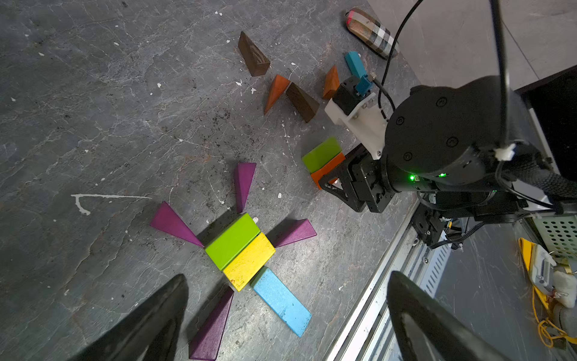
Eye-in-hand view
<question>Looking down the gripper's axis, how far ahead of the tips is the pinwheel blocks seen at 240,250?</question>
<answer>11 cm.</answer>
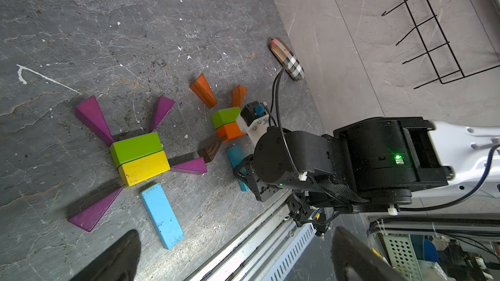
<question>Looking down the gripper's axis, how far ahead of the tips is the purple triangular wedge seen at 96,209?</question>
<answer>10 cm.</answer>
